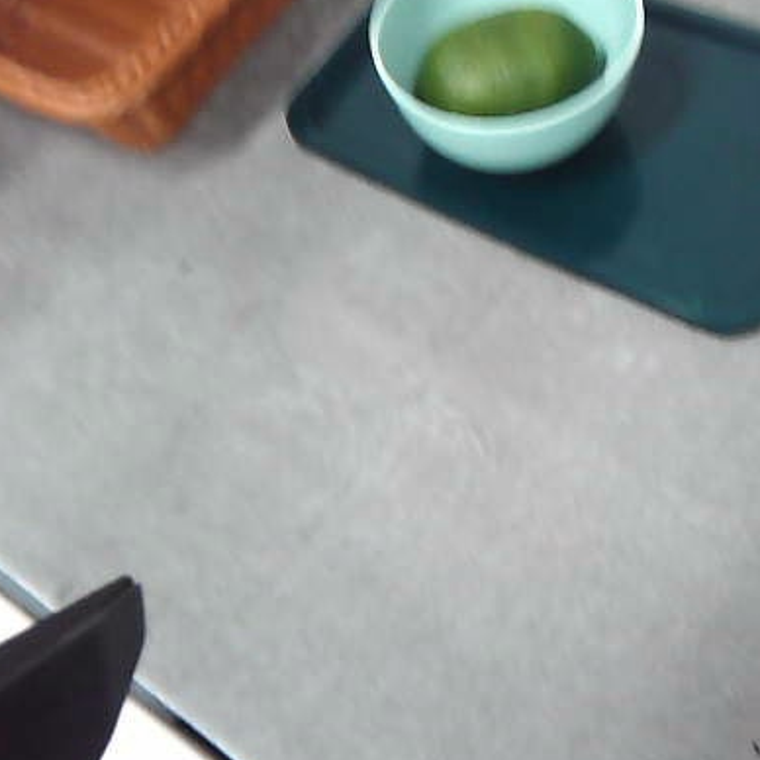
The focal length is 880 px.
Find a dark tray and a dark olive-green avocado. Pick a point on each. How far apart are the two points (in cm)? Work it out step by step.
Dark tray: at (704, 198), depth: about 40.4 cm
Dark olive-green avocado: at (512, 61), depth: about 38.5 cm
Difference in the image plane: about 10.5 cm
Depth difference = 40.4 - 38.5 = 1.9 cm
Distance = sqrt(difference in the image plane^2 + depth difference^2) = sqrt(10.5^2 + 1.9^2) = 10.7 cm
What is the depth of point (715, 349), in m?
0.373
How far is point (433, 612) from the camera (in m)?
0.340
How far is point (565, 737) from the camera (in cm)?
31.5
